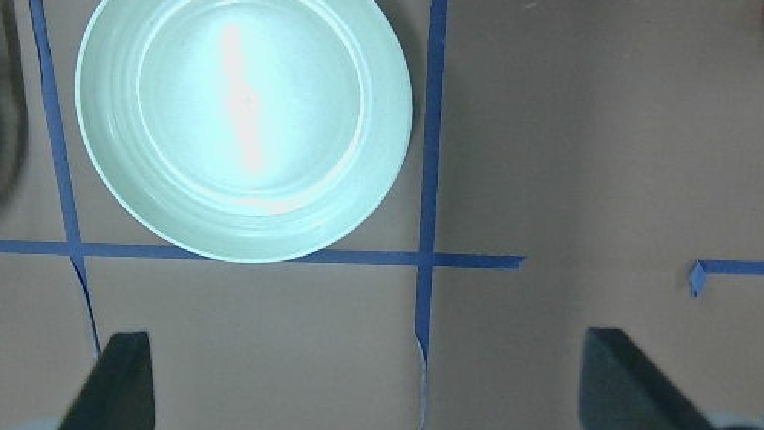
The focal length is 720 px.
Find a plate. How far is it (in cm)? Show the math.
Location: (244, 100)
Opposite edges: (74, 97), (411, 97)
Size in the image = 411 - 74 = 337 px
Physical size ≈ 19.6 cm
Depth = focal length · physical size / size in the image = 720 · 19.6 / 337 = 41.9 cm
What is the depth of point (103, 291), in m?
0.500
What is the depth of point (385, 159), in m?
0.423
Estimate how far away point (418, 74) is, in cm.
42.0
